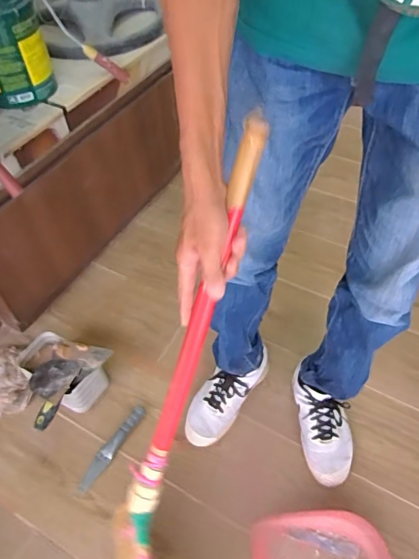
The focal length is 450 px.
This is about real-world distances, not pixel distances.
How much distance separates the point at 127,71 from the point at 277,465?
1.02 meters

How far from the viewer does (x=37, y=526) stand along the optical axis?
90.8cm

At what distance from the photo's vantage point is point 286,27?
455mm

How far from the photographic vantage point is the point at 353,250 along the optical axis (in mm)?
681

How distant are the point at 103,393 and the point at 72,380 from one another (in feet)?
0.38

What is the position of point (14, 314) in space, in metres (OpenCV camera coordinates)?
(-0.477, 0.087, 1.106)

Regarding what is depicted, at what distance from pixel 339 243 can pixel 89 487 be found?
99.6cm

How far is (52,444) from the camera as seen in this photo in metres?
1.00

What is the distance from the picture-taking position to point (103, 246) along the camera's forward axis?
133.5 cm

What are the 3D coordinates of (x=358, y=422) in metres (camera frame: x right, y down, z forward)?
(0.335, 0.322, 0.997)

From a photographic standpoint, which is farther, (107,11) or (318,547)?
(107,11)

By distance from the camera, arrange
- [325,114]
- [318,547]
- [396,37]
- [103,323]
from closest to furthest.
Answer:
[396,37] < [325,114] < [318,547] < [103,323]

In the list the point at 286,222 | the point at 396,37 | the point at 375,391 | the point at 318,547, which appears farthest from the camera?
the point at 375,391

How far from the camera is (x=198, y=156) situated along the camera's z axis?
44.1cm

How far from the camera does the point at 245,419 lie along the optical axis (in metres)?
1.07

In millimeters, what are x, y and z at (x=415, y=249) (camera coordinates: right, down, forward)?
(271, -39, 584)

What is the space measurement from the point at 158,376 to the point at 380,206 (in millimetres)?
703

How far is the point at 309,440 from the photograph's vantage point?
0.92 m

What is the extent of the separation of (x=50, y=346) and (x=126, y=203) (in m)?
0.47

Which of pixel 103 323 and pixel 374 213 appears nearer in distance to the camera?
pixel 374 213

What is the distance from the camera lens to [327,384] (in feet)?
2.90

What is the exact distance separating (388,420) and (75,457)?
69.5 centimetres

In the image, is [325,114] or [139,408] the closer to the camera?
[325,114]
